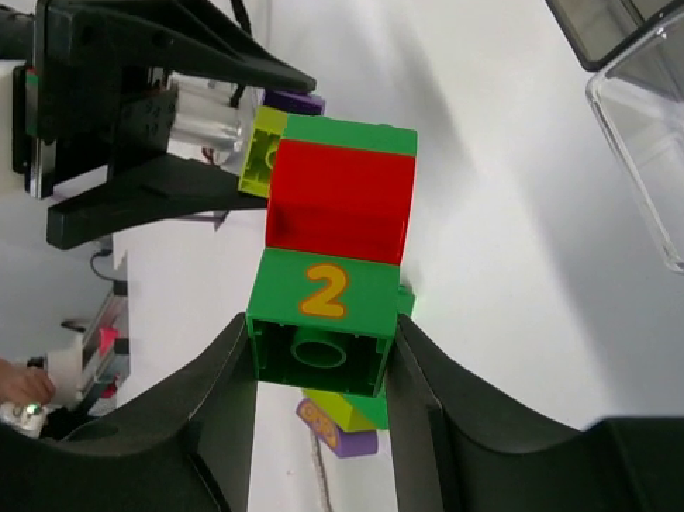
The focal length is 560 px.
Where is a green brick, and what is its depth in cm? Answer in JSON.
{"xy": [307, 128], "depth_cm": 13.3}
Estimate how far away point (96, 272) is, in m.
1.510
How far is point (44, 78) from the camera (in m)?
0.222
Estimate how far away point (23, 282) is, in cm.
156.2
